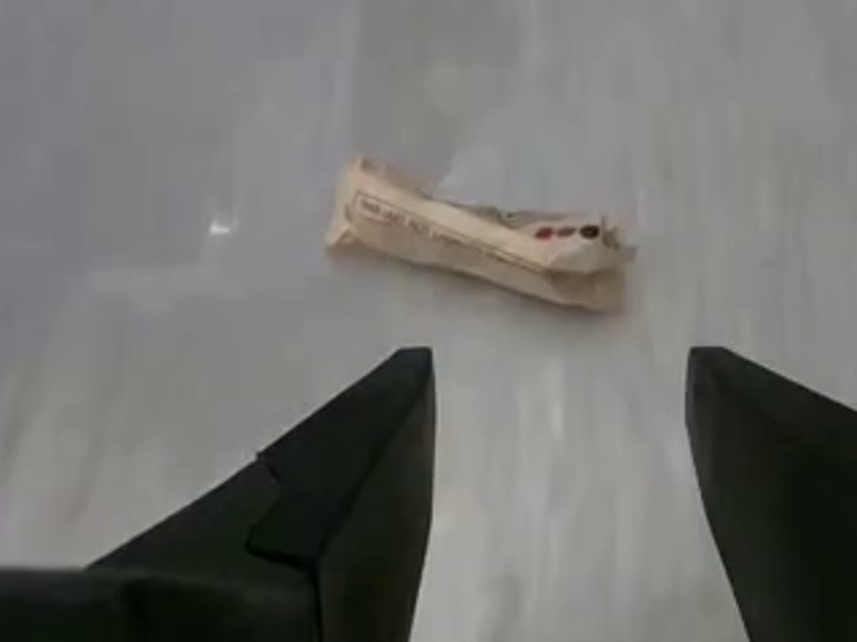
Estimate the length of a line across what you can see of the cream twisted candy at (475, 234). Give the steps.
Physical size ≈ 7.2 cm
Edge pixels: (334, 200), (623, 271)
Size in pixels = √((623 - 334)² + (271 - 200)²) = 298 px
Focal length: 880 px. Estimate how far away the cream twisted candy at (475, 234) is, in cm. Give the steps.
Distance from the camera = focal length × physical size / size in pixels = 880 × 7.2 / 298 = 21.3 cm
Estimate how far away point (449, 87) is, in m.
0.244
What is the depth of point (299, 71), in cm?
25.2
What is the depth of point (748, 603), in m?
0.089
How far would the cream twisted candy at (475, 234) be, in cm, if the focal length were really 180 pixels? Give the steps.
Distance from the camera = focal length × physical size / size in pixels = 180 × 7.2 / 298 = 4.3 cm
